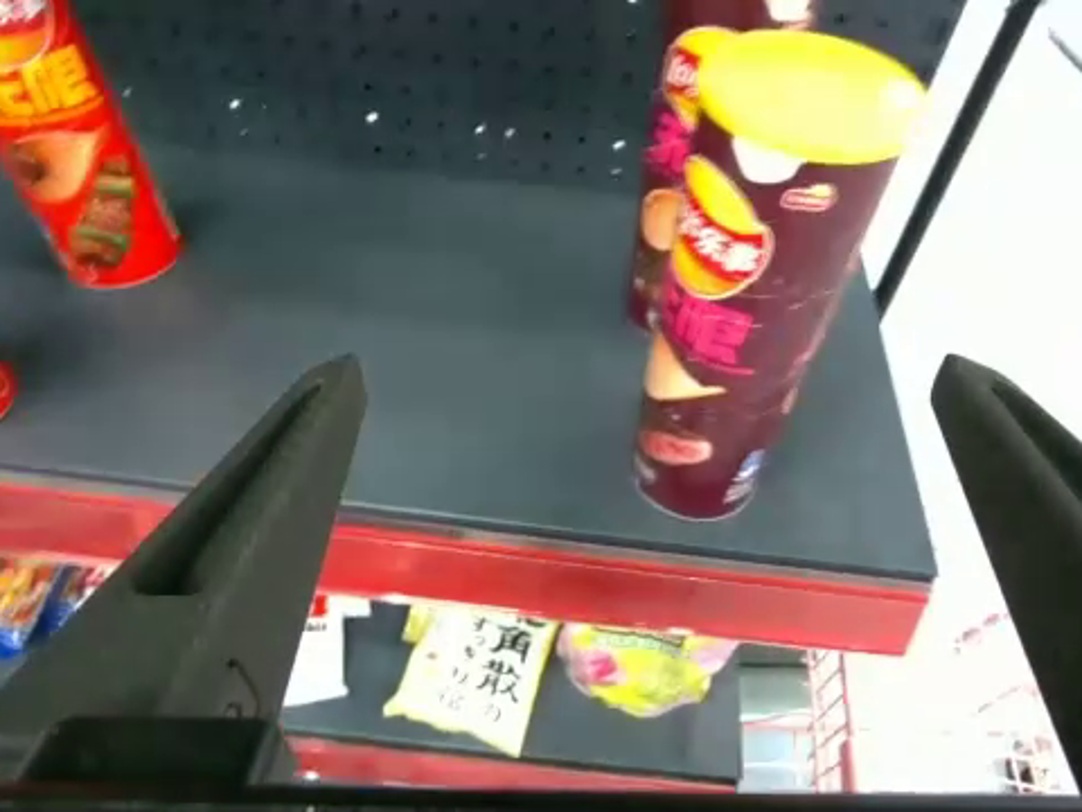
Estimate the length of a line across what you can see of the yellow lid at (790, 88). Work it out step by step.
Actual span ≈ 6.2 cm
Edges: (703, 59), (909, 128)
Apparent span = √((909 - 703)² + (128 - 59)²) = 217 px
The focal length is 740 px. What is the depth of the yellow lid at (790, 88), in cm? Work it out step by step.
Depth = focal length · actual span / apparent span = 740 · 6.2 / 217 = 21.1 cm
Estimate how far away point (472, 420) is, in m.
0.394
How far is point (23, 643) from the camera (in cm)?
69.3
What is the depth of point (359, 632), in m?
0.731
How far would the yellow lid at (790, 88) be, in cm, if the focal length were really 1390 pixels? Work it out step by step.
Depth = focal length · actual span / apparent span = 1390 · 6.2 / 217 = 39.7 cm
